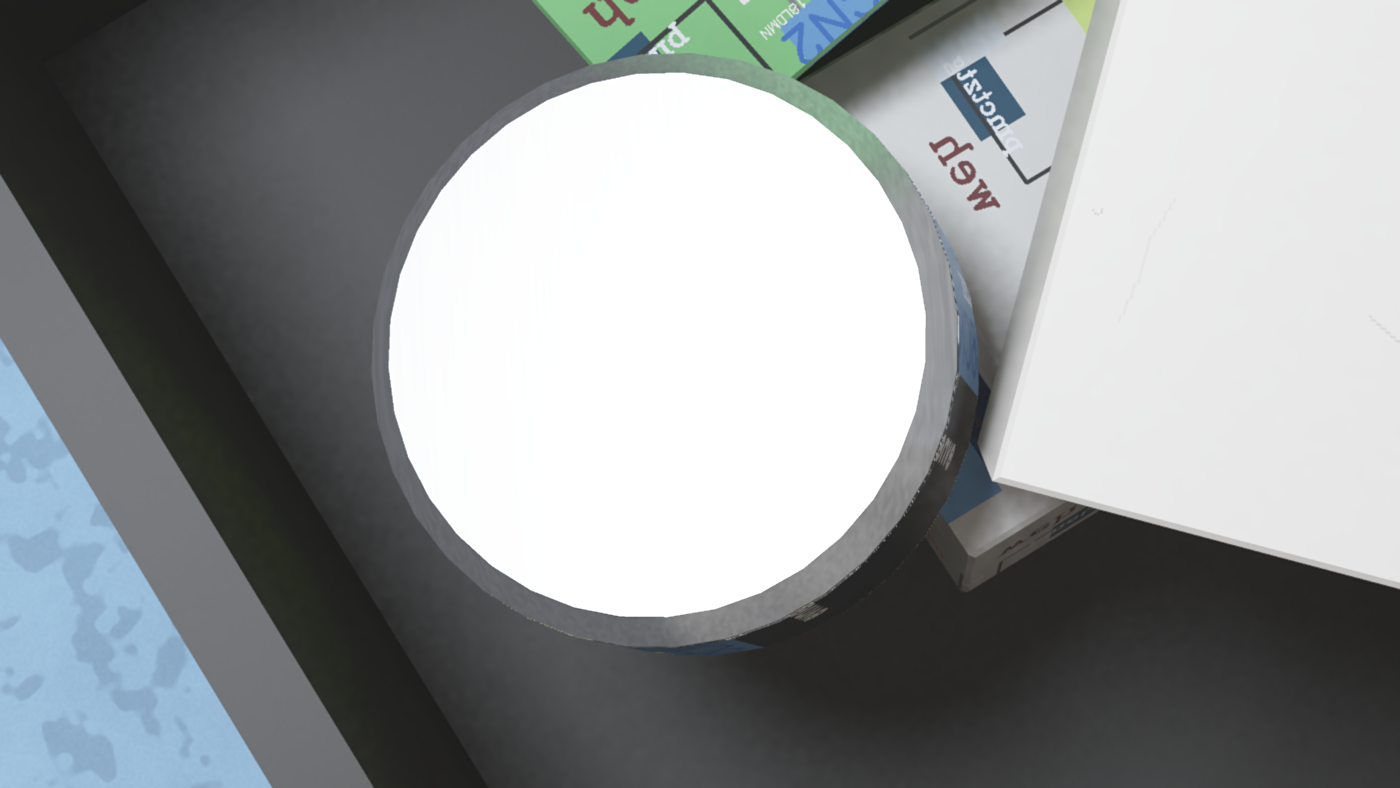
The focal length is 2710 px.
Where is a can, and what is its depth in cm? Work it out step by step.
Position in the image: (675, 357)
Edge pixels: (380, 293), (974, 412)
Apparent size = sqrt((974 - 380)**2 + (412 - 293)**2) = 606 px
Real size ~ 8.7 cm
Depth = focal length * real size / apparent size = 2710 * 8.7 / 606 = 38.9 cm
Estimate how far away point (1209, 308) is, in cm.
33.8
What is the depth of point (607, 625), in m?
0.376
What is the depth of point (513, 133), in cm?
38.7
